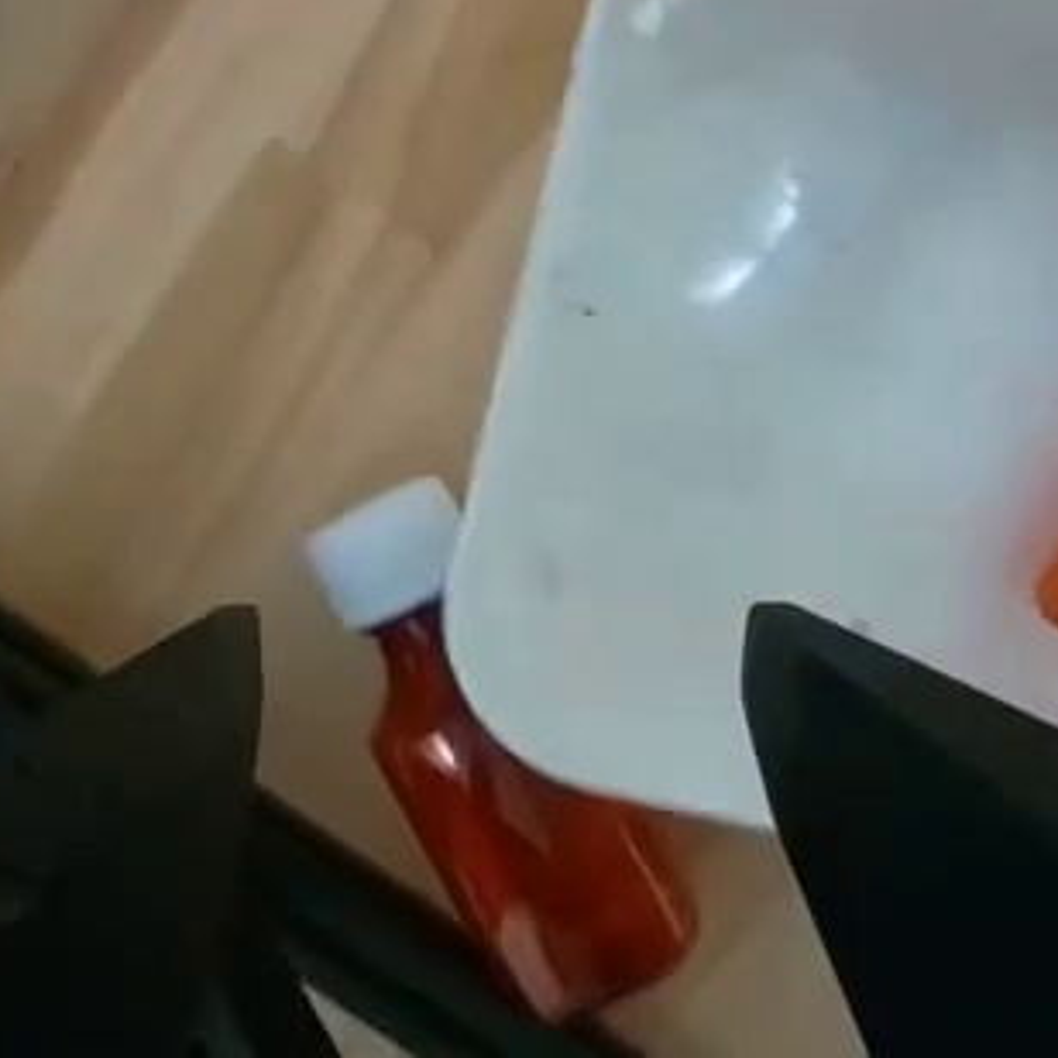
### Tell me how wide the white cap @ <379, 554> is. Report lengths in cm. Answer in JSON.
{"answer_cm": 3.0}

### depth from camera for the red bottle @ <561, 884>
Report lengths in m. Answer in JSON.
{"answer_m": 0.219}

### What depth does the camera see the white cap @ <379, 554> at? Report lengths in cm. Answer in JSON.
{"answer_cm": 21.8}

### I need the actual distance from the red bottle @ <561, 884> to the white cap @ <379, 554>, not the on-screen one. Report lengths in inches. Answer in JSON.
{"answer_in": 2.9}

